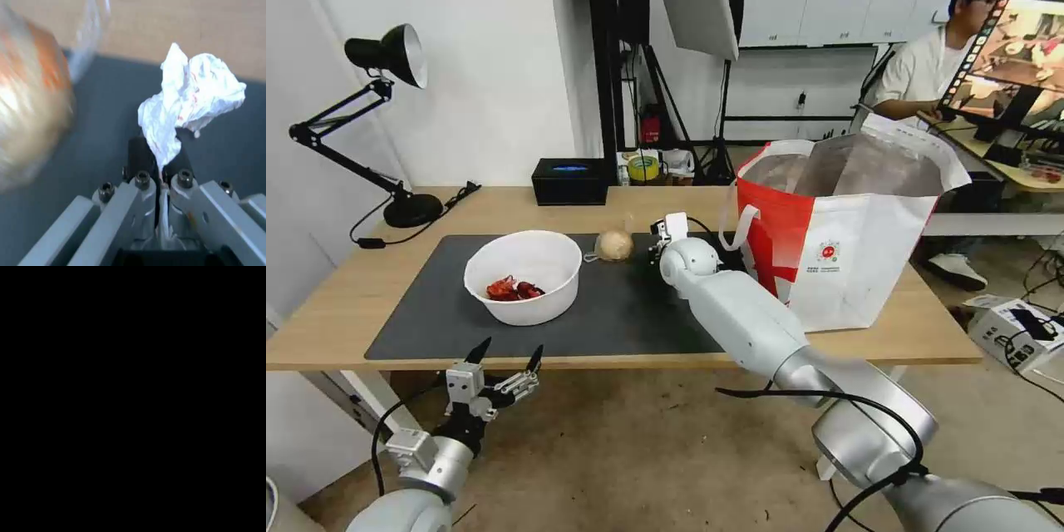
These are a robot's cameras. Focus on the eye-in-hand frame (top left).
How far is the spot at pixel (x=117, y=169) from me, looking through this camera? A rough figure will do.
It's 0.13 meters away.

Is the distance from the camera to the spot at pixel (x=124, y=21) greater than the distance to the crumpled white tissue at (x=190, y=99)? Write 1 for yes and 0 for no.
1

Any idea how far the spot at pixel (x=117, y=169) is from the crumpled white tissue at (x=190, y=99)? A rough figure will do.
About 0.06 meters.

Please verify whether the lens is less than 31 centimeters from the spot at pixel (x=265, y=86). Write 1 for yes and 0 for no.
1

